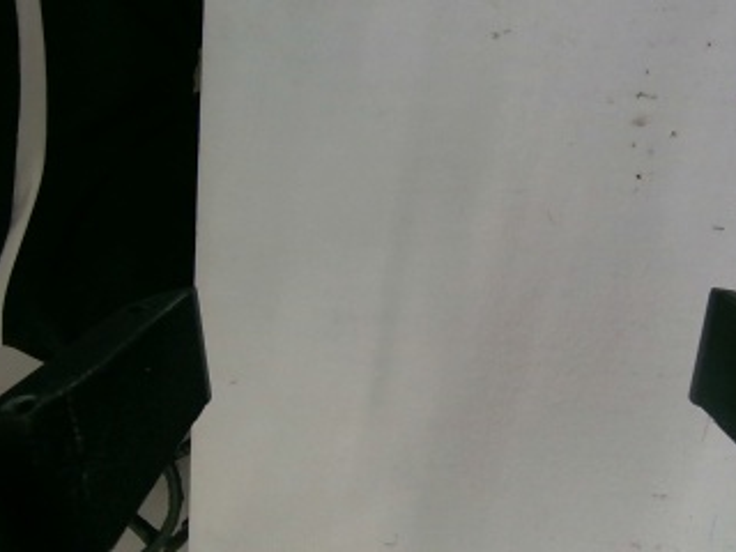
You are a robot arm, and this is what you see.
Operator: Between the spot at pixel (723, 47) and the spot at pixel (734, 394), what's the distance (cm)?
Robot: Straight line: 17.4 cm.
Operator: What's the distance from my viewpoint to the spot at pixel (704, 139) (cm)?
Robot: Looks like 19.5 cm.
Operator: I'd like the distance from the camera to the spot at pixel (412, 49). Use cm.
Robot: It's roughly 20.3 cm from the lens.
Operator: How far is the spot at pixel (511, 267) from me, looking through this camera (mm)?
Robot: Depth: 213 mm.
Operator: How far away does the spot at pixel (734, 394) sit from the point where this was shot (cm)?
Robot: 8.2 cm from the camera.
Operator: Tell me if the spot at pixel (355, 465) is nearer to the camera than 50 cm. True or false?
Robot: true
